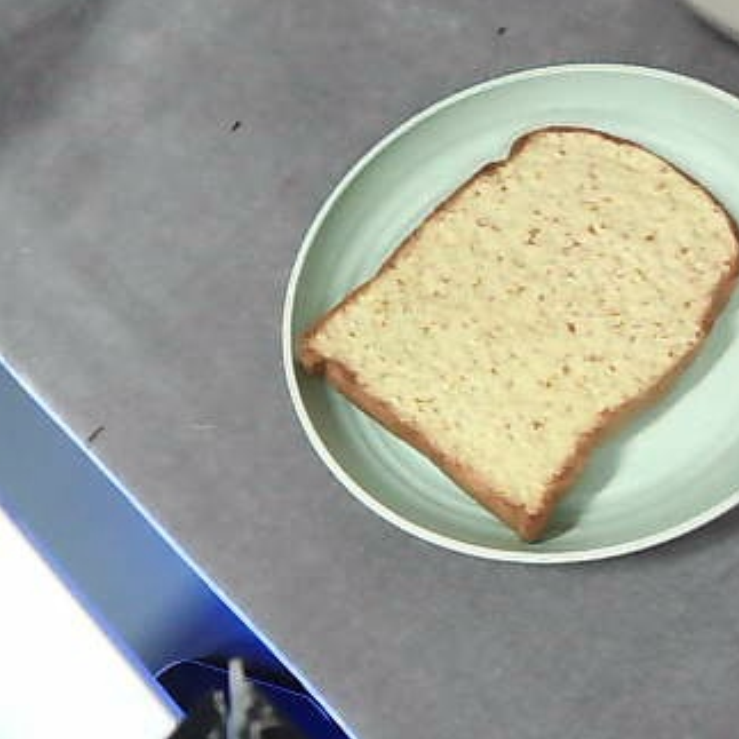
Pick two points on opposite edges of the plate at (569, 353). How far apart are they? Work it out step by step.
True size ~ 19.4 cm
Opposite edges: (569, 65), (569, 559)
Apparent size = 559 - 65 = 494 px
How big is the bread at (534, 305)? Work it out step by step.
True size ~ 14.1 cm
Opposite edges: (414, 446), (660, 159)
Apparent size = sqrt((660 - 414)**2 + (446 - 159)**2) = 378 px
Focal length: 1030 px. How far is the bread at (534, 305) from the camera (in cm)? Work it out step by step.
Depth = focal length * true size / apparent size = 1030 * 14.1 / 378 = 38.4 cm
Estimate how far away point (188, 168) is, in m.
0.48
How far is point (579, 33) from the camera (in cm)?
43.1
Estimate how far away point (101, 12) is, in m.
0.52
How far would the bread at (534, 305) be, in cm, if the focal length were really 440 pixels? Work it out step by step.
Depth = focal length * true size / apparent size = 440 * 14.1 / 378 = 16.4 cm
